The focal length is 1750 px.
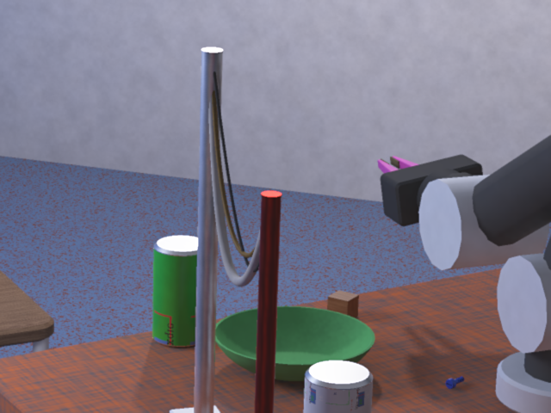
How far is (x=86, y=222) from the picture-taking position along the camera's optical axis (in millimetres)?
5076

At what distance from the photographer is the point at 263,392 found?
160.4 centimetres

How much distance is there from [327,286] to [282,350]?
2.547 metres

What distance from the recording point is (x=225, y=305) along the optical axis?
4.446 meters

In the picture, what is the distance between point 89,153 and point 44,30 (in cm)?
41.9

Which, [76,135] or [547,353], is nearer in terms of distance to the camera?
[547,353]

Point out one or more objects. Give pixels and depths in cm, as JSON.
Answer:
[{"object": "can", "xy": [175, 292], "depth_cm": 204.9}, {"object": "cube", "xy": [343, 303], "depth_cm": 217.2}]

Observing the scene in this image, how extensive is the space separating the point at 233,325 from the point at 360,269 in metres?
2.696

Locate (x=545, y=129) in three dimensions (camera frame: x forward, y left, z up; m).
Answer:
(5.161, -0.798, 0.228)

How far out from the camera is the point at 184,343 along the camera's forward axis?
206.9cm

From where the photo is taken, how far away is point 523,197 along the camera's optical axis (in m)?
1.915

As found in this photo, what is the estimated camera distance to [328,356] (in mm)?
2053

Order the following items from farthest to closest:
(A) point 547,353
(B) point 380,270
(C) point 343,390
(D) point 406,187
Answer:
(B) point 380,270 → (D) point 406,187 → (A) point 547,353 → (C) point 343,390

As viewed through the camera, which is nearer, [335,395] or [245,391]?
[335,395]

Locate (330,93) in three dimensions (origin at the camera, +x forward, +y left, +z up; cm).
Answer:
(533.5, -16.7, 34.6)

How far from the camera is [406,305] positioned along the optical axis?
2.243 metres

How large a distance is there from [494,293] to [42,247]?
2.709 meters

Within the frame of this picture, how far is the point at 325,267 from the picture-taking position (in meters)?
4.760
